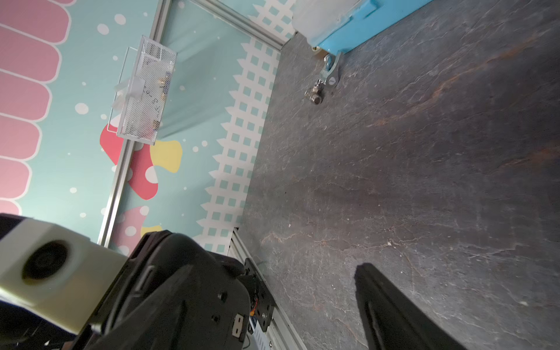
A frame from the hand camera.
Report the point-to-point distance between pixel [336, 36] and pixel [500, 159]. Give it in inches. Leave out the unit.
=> 11.9
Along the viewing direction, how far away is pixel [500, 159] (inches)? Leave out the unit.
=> 7.1
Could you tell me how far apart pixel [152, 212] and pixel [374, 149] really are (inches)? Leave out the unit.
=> 28.1
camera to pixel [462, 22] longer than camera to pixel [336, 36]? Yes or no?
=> no
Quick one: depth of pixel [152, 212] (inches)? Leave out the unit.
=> 26.8
